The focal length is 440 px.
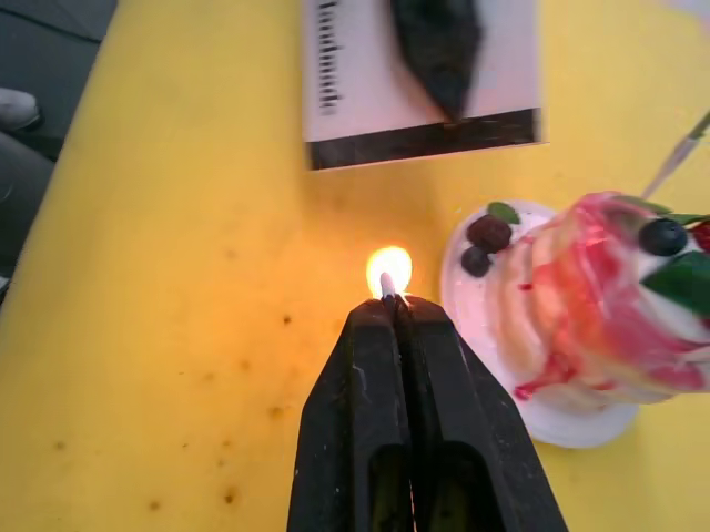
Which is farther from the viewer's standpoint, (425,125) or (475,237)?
(475,237)

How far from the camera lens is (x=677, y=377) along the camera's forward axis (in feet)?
0.464

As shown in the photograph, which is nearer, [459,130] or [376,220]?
[459,130]

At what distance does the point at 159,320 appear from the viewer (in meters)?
0.163

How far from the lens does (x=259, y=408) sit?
164 mm

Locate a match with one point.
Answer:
(388, 283)

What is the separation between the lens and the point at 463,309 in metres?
0.194

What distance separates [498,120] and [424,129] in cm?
2.3

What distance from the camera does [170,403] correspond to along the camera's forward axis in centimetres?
15.5

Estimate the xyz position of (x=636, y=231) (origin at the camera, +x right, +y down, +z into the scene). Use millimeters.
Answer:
(103, -12, 154)

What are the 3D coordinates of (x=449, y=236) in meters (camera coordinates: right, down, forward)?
(0.051, -0.015, 0.228)

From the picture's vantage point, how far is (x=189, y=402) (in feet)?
0.514

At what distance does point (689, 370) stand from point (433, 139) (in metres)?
0.114

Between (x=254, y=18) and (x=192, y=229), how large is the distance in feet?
0.447

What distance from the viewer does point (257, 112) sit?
8.35 inches

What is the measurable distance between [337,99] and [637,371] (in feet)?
0.458

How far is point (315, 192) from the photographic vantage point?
0.671 ft

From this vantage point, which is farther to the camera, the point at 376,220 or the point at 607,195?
the point at 376,220
